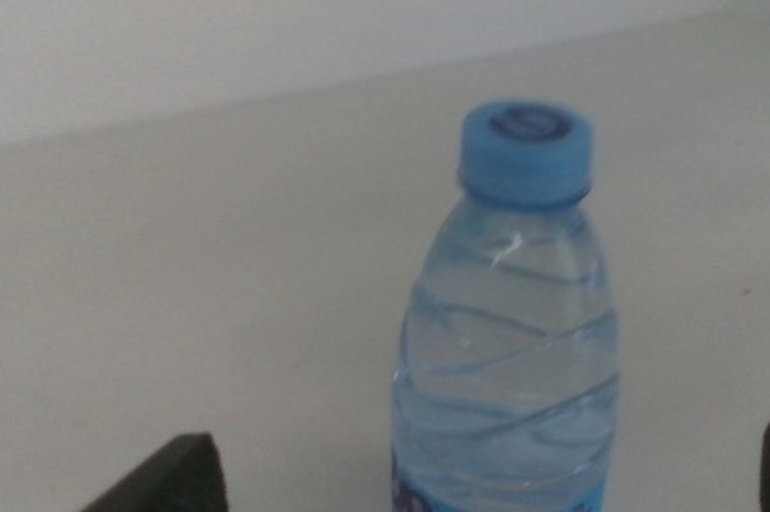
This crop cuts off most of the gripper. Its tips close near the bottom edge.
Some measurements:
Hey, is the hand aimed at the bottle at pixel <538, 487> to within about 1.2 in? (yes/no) No
